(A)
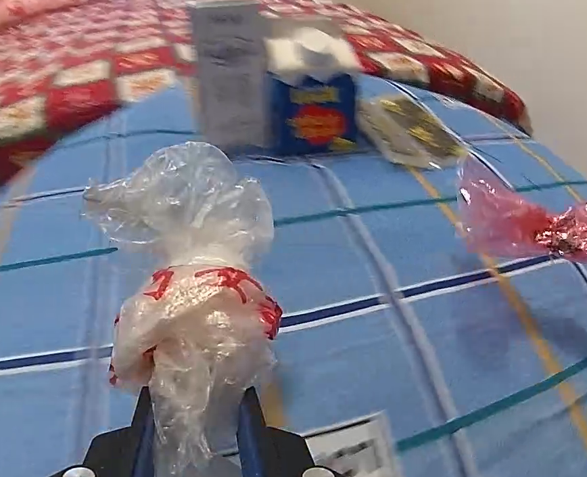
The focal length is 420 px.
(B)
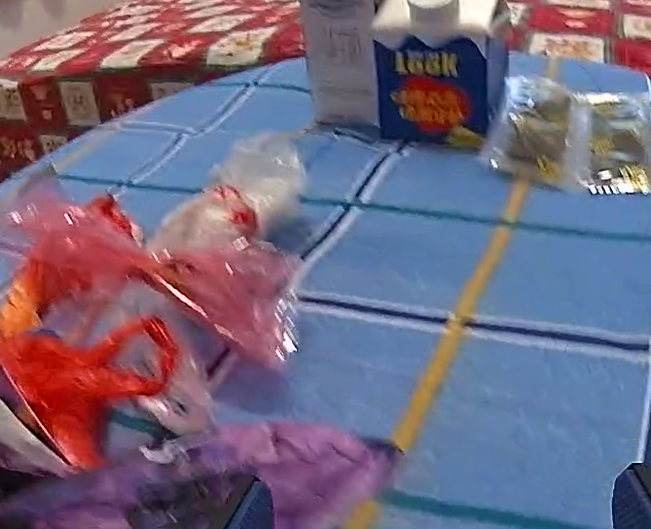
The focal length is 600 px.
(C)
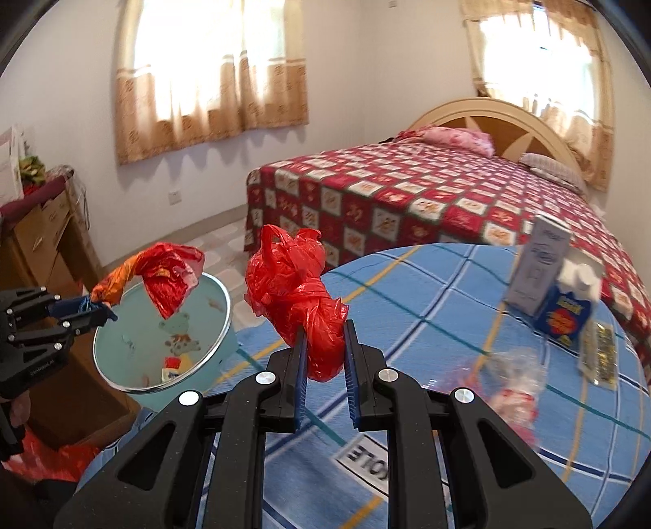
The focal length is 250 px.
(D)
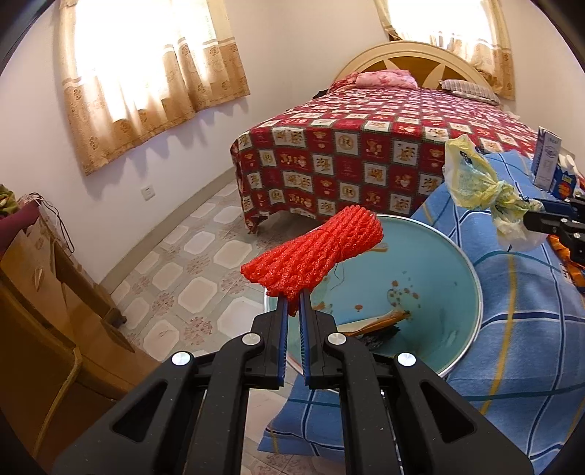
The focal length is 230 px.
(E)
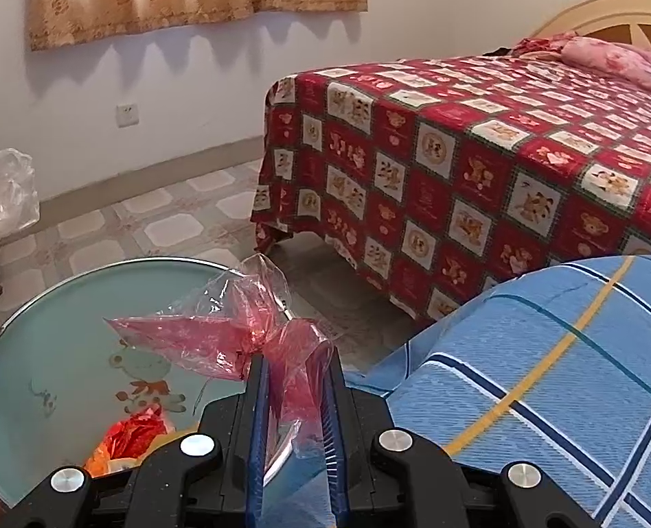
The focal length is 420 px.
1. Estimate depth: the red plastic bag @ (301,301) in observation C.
0.122 meters
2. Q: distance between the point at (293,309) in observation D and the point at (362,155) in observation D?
0.704 meters
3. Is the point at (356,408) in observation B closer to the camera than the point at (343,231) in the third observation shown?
yep
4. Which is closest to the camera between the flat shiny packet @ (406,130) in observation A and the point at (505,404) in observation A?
the point at (505,404) in observation A
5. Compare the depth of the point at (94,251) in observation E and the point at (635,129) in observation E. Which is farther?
the point at (94,251) in observation E
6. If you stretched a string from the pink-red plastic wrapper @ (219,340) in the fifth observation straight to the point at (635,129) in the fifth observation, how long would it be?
1.040 meters
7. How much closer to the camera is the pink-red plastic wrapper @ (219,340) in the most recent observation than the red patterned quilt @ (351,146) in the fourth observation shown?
0.541 meters
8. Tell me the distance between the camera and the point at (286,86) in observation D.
2.267 meters
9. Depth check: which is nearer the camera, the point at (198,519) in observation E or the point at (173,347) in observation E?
the point at (198,519) in observation E
